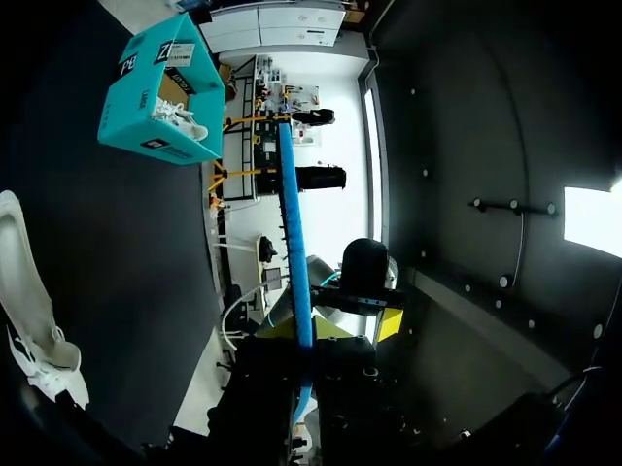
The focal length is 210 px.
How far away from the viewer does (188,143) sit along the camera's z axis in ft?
1.229

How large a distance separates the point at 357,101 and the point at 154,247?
12.502 feet

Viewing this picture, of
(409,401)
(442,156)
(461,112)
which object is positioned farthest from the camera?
(409,401)

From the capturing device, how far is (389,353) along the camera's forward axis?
3391mm

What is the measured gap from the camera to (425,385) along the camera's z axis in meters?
2.498

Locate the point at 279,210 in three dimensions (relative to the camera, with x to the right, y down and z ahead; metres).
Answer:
(-0.452, -0.430, 3.116)

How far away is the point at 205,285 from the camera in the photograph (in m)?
0.775

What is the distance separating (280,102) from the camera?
2.772 metres

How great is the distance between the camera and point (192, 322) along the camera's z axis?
1.983 ft

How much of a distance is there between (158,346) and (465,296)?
8.393ft

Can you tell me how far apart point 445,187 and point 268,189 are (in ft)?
7.981

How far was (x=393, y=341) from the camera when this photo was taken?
333.0cm

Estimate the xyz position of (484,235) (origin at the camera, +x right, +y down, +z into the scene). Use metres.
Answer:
(1.995, -0.031, 1.699)

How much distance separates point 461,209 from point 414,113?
6.074 feet

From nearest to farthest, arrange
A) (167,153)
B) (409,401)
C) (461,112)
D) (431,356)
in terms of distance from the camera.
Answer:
(167,153), (461,112), (431,356), (409,401)

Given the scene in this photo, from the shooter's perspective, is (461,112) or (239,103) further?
(239,103)

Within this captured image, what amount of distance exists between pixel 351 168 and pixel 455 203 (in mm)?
1745

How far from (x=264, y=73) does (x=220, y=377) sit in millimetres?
4626

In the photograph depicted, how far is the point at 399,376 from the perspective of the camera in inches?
135.10

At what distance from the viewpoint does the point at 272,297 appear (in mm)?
3257

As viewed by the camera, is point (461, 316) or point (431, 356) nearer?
point (461, 316)

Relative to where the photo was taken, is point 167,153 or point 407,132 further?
point 407,132

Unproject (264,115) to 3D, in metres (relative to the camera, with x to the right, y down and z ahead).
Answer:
(-0.604, -1.691, 2.410)
